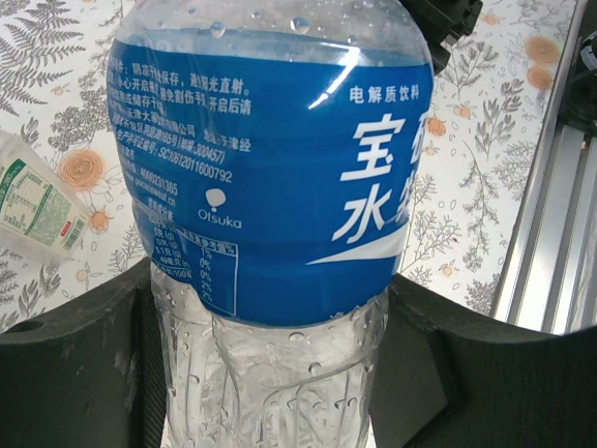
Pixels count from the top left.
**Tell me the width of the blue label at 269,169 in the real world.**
about 0.052 meters

